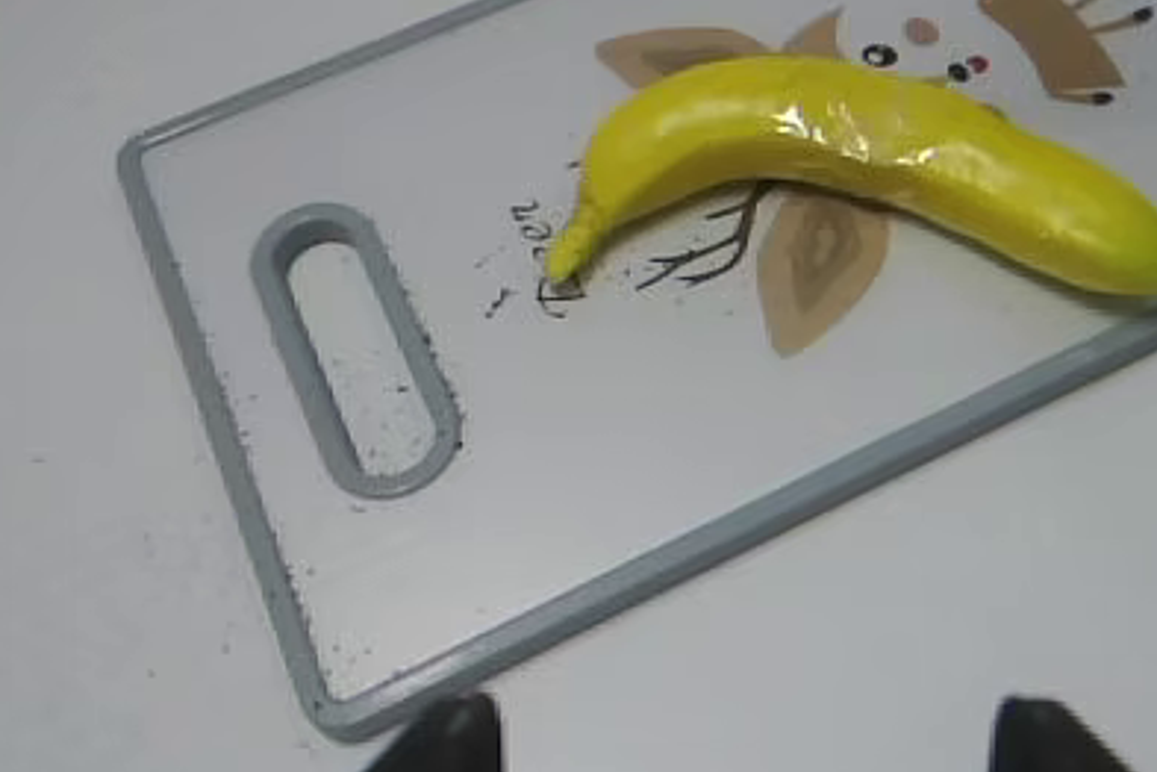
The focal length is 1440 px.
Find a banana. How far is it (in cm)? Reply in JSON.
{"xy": [849, 128], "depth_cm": 40.8}
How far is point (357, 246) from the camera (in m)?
0.44
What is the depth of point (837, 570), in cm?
38.1
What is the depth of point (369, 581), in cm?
38.5
